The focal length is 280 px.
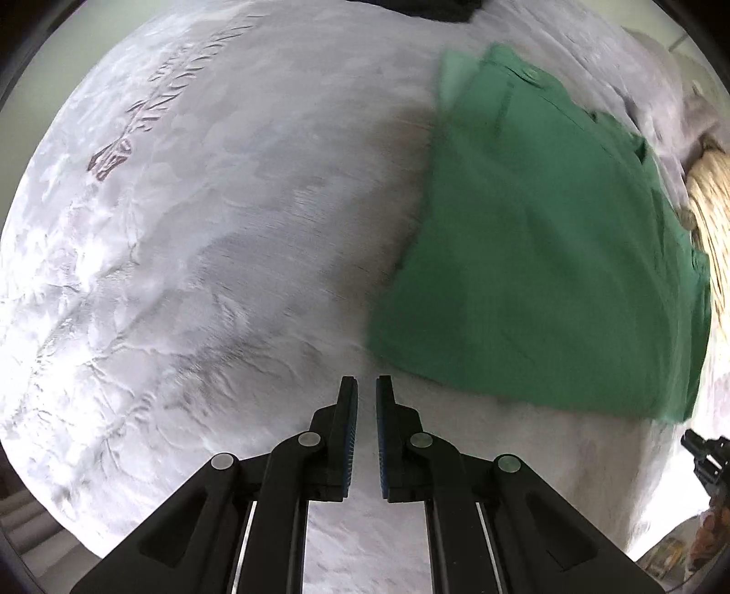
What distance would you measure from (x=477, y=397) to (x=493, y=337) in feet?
0.111

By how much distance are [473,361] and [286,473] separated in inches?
4.38

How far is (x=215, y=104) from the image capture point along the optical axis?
147 millimetres

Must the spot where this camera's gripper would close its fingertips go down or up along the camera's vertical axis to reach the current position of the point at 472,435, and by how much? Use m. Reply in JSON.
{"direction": "down", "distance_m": 0.034}

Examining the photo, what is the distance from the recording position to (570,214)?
151 millimetres

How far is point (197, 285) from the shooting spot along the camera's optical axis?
0.135 m

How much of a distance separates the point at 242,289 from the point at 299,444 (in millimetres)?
94

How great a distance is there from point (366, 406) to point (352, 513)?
6.7 centimetres

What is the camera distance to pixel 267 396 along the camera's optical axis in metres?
0.132

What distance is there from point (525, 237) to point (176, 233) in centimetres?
21.2

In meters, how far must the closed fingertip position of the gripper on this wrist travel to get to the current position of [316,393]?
0.026

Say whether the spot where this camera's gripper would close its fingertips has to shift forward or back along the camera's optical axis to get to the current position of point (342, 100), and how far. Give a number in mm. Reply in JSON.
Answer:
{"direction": "forward", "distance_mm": 28}

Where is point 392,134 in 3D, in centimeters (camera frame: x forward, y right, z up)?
(15.9, 1.7, 11.6)

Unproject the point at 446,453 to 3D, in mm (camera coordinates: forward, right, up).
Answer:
(69, 22, -40)

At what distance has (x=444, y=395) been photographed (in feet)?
0.451

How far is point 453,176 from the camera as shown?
0.492 ft

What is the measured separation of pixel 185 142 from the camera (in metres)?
0.142

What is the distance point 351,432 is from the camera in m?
0.086

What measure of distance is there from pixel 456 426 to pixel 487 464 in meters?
0.071

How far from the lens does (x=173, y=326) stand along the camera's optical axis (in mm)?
130

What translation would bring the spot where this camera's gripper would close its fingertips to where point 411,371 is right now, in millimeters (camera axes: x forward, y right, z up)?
(7, 22, 4)

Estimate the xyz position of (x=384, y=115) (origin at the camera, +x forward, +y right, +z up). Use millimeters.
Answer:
(161, 12, 135)
